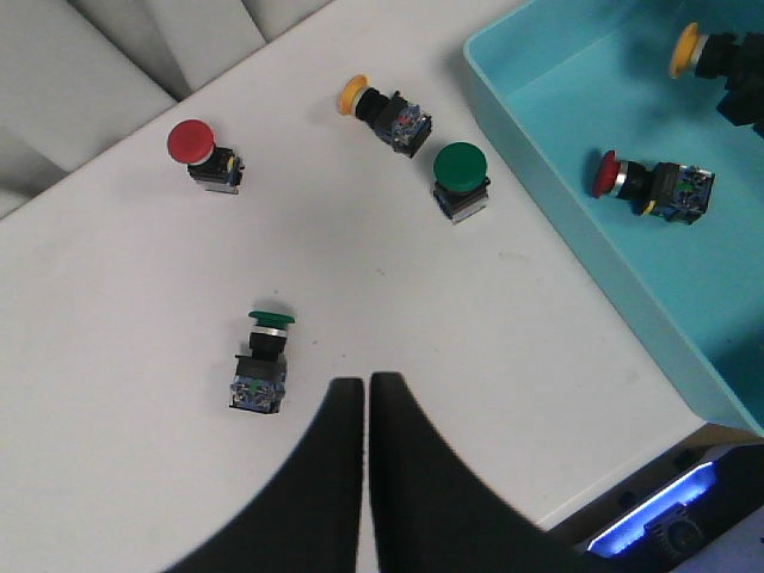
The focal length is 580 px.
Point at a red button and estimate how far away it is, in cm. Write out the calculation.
Pixel: (192, 137)
Endpoints: (167, 141), (214, 141)
Apparent size = 214 − 167 = 47 px
Actual size ≈ 3.8 cm
Distance = focal length × actual size / apparent size = 580 × 3.8 / 47 = 46.9 cm
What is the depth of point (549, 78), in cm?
50.0
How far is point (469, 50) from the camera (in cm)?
41.3
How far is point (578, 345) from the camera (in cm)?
44.5
